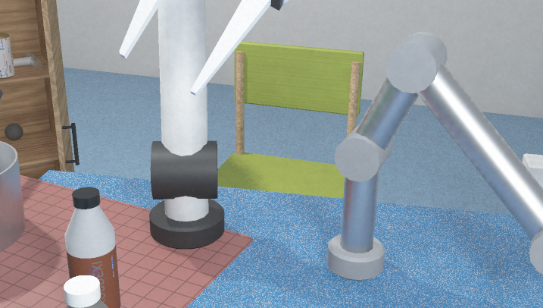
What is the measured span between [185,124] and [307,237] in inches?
9.91

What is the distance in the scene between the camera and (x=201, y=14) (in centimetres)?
90.8

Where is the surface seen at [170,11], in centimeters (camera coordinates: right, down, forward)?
(-13.6, -19.1, 89.3)

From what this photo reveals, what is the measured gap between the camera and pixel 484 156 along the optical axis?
75.8 centimetres

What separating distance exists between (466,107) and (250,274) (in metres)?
0.360

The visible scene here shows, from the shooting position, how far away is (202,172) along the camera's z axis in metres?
0.928

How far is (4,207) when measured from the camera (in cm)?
93.2

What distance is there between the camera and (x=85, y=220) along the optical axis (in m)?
0.739

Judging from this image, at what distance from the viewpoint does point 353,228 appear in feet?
2.896

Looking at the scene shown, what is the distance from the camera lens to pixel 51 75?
1.710 metres

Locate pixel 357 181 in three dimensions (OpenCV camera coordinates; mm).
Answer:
(110, 35, 856)

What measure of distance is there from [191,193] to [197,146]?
0.067 m

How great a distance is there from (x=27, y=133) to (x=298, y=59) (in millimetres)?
947

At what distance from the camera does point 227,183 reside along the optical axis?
2.087 m

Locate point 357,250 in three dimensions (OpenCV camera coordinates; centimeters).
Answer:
(11.4, 12.9, 89.3)

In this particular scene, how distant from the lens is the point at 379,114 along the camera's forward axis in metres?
0.812

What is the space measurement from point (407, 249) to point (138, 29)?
573 mm

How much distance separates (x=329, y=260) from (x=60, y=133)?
3.585ft
